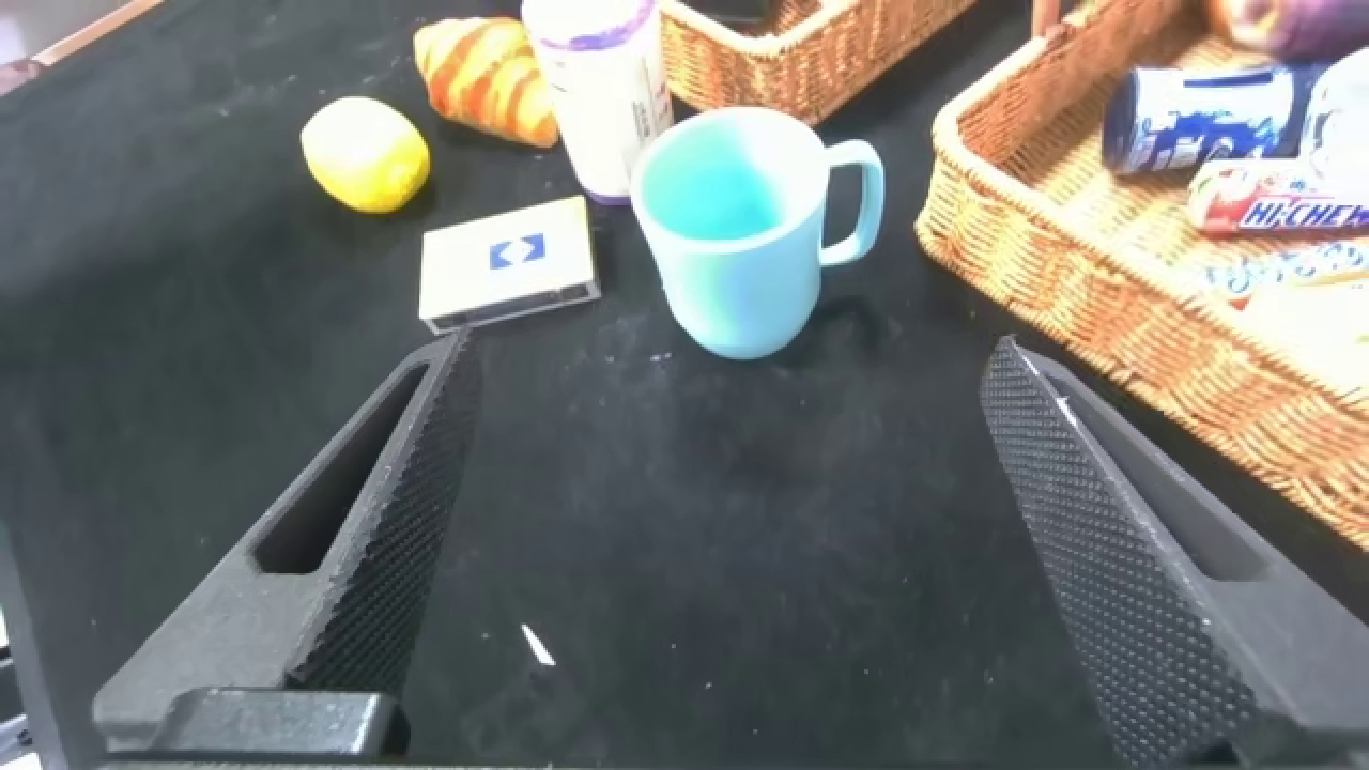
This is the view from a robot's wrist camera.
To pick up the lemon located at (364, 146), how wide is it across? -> about 2.8 in
